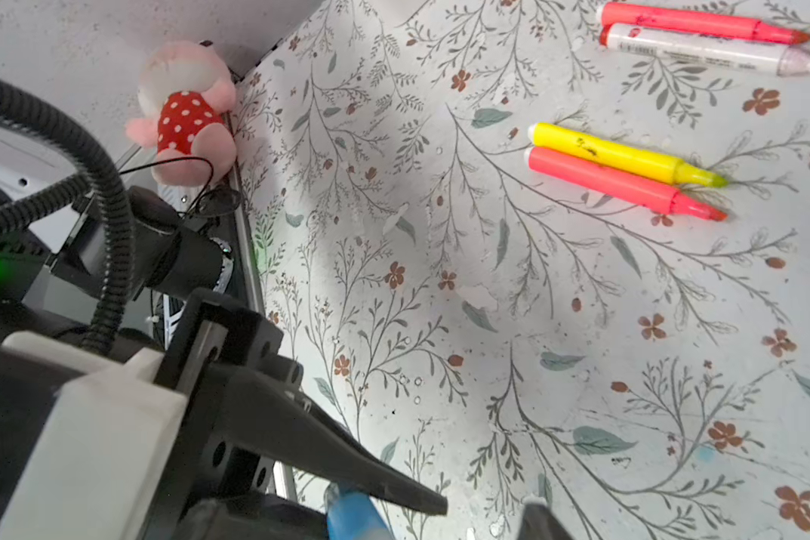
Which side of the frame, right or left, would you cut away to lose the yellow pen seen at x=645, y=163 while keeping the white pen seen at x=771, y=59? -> left
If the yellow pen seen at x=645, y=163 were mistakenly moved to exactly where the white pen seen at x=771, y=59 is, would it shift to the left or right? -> right
